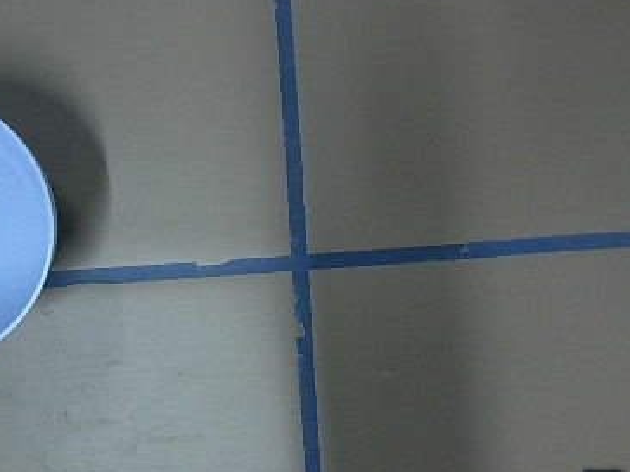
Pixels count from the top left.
How far into the scene is the spot at pixel (99, 401), counting from the camera in metres? Answer in JSON.
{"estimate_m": 0.506}

Tell me how far into the scene the spot at pixel (625, 448) sits, measured from the camera. [metres] Answer in JSON.
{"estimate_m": 0.531}

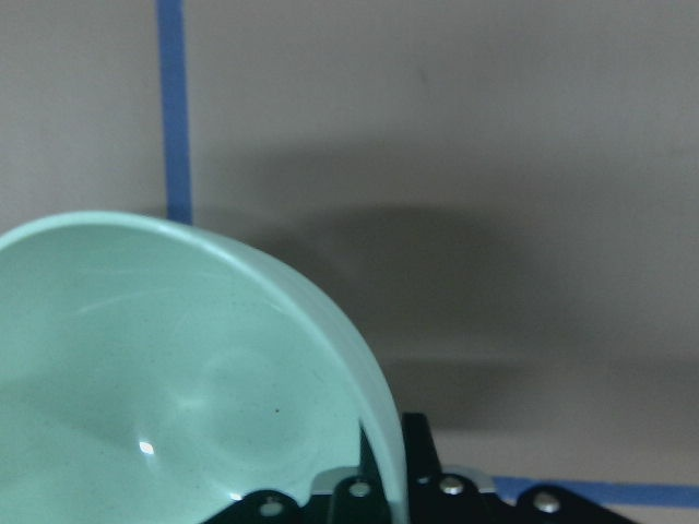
How far into the scene is the spot at pixel (502, 56), counting from the camera in metres? Answer in JSON.
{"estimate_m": 0.173}

Tell me how far into the scene the spot at pixel (419, 187) sits, measured from the camera. [metres] Answer in JSON.
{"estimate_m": 0.181}

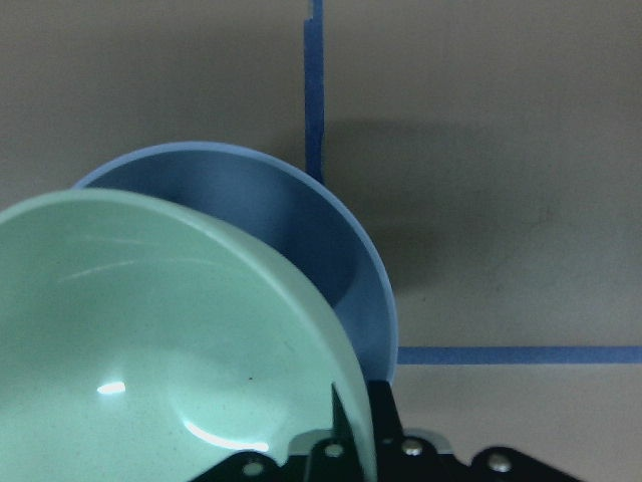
How far into the scene is the spot at pixel (539, 276), counting from the camera in metres? Answer in JSON.
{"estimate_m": 0.255}

Tell me how far into the scene the spot at pixel (352, 289) sits, measured from the camera. [metres] Answer in JSON.
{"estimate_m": 0.228}

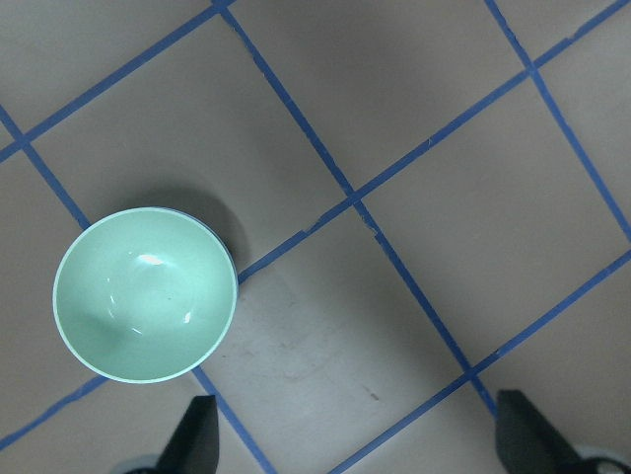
How far into the scene is the spot at pixel (124, 33), counting from the camera in metres? Answer in JSON.
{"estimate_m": 0.462}

Tell me how far into the scene the spot at pixel (260, 457) sits, measured from the camera. [metres] Answer in JSON.
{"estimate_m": 0.504}

